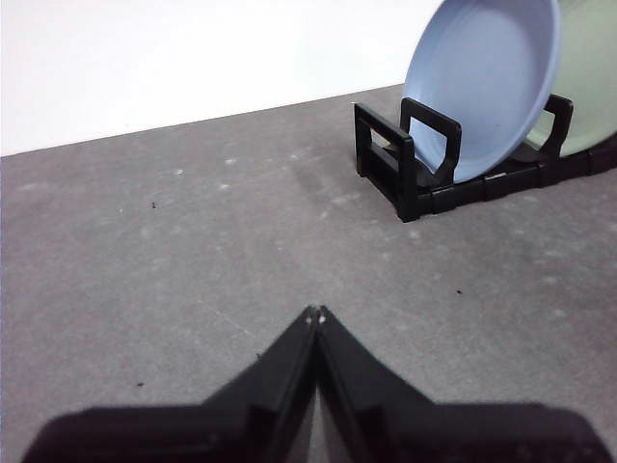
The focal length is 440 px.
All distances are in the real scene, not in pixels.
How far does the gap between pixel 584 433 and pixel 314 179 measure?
1.450ft

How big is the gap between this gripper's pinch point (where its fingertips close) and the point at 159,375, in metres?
0.187

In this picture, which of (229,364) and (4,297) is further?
(4,297)

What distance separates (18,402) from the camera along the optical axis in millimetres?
263

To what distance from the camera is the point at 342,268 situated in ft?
1.133

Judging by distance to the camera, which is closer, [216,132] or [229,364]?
[229,364]

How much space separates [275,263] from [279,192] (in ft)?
0.423

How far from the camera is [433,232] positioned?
375 millimetres

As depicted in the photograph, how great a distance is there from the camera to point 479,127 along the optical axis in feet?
1.342

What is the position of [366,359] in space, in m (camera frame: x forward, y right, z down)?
(0.096, 0.011, 0.028)

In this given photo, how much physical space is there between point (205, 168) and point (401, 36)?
0.429 metres

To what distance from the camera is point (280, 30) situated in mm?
681

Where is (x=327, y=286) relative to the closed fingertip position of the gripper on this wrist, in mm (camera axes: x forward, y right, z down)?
(205, 8, 12)

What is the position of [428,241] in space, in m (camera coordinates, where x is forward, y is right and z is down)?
(0.365, 0.094, 0.008)

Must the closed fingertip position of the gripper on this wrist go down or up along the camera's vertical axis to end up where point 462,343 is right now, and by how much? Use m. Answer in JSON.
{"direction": "down", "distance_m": 0.039}

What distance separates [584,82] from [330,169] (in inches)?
10.38

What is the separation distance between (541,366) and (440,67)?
326 mm

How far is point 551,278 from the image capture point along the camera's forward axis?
31.2 cm

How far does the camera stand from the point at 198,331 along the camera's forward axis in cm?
30.1

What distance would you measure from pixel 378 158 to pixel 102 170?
1.178 ft

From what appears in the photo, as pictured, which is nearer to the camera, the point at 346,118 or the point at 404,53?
the point at 346,118

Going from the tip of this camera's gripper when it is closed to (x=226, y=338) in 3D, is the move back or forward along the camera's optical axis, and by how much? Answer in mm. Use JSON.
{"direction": "forward", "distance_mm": 170}

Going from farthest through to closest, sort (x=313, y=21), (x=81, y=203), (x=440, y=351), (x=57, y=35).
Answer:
(x=313, y=21) → (x=57, y=35) → (x=81, y=203) → (x=440, y=351)

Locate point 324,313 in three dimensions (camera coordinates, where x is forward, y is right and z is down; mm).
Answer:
(128, 2, 24)

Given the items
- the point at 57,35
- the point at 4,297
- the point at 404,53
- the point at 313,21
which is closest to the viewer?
the point at 4,297

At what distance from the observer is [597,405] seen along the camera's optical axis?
0.744ft

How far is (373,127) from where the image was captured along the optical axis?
0.418 metres
